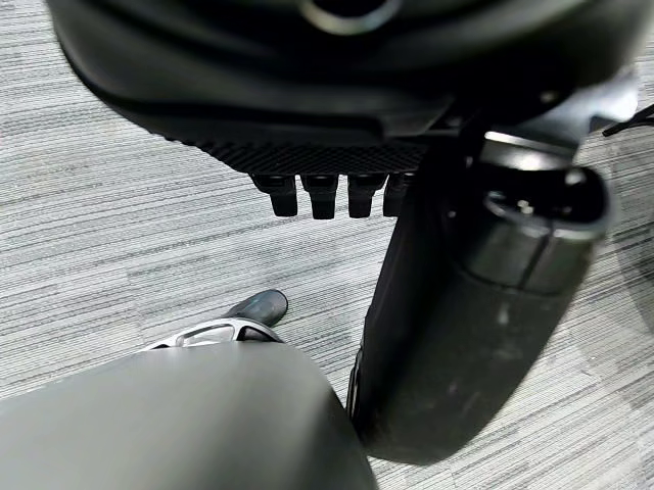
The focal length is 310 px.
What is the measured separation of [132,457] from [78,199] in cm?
67.2

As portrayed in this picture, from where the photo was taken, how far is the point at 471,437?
70 mm

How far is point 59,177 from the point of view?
560 millimetres

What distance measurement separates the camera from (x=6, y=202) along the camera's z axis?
0.537m

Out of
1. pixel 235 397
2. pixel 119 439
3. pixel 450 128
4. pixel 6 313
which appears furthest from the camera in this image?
pixel 6 313

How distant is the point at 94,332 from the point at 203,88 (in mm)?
663

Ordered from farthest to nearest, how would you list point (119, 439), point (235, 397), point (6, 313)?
point (6, 313) → point (235, 397) → point (119, 439)

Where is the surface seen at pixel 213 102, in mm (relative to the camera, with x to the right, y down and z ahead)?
(-21, -25, 49)

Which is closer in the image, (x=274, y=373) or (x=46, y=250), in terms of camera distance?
(x=274, y=373)

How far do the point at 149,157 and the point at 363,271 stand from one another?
0.473 m

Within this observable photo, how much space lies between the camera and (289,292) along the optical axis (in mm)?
615

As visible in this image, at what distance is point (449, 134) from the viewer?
5.2 cm

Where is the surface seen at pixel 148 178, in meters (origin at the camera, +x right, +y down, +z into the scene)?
(-0.369, -0.152, 0.591)

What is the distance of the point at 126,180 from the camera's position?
22.94 inches

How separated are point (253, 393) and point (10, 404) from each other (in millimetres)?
82

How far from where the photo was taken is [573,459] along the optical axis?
0.703 meters

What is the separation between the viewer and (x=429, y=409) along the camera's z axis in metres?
0.067

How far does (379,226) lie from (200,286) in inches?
14.97

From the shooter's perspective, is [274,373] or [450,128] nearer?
[450,128]

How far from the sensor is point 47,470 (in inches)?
2.52

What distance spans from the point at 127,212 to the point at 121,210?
0.011 m

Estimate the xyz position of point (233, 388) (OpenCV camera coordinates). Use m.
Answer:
(-0.038, 0.045, 0.108)

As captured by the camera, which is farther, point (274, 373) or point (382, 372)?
point (274, 373)
